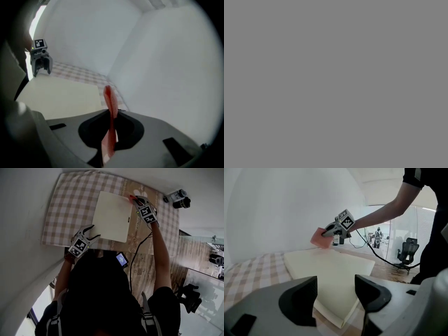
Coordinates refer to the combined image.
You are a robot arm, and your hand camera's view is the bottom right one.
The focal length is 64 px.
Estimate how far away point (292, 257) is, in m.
0.233
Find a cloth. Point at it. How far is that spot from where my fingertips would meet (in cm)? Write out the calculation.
Where the fingertips would meet: pixel (341, 272), depth ≈ 11.0 cm
Cloth: pixel (320, 238), depth ≈ 37.0 cm
Ahead = object depth - fingertip depth = 37.0 - 11.0 = 26.0 cm
Right of the fingertips ≈ -10.5 cm
Down from the fingertips ≈ -8.0 cm
Straight-line distance = √(ahead² + right² + down²) = √(26.0² + (-10.5)² + (-8.0)²) = 29.2 cm
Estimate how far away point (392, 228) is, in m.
2.085
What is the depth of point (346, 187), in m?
1.001
